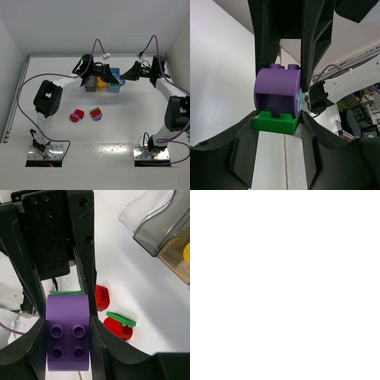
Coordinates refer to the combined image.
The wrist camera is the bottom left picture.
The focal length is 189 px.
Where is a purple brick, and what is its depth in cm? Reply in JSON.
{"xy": [67, 340], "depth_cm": 13.4}
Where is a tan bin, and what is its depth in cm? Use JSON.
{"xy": [183, 267], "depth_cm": 32.6}
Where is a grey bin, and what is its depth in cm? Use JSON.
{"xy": [164, 228], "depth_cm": 37.0}
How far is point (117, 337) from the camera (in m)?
0.10
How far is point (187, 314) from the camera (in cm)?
30.4
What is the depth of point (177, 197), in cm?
33.2
